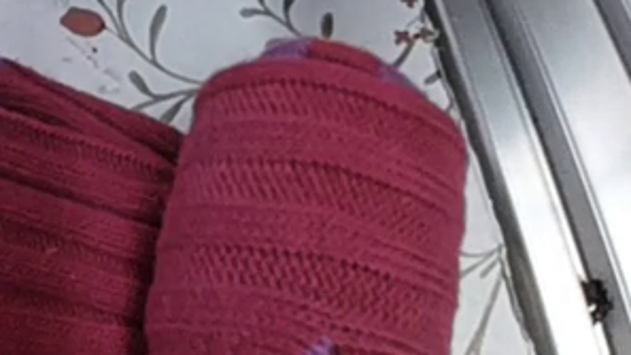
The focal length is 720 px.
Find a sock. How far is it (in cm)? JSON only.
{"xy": [307, 275], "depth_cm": 8.7}
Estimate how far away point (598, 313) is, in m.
0.132
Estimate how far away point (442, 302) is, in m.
0.098
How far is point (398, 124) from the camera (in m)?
0.102
